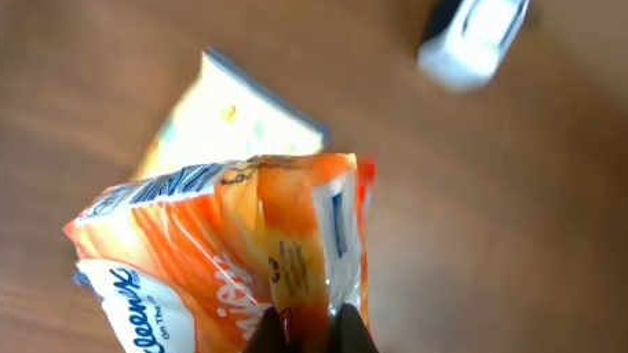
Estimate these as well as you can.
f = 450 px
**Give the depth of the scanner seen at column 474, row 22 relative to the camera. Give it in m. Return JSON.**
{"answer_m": 0.508}

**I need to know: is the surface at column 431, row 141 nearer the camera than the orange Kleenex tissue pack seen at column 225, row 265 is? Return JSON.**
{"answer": false}

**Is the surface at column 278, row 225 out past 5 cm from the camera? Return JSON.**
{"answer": true}

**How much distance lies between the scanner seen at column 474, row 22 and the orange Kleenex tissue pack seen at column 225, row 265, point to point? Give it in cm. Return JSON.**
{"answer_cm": 49.8}

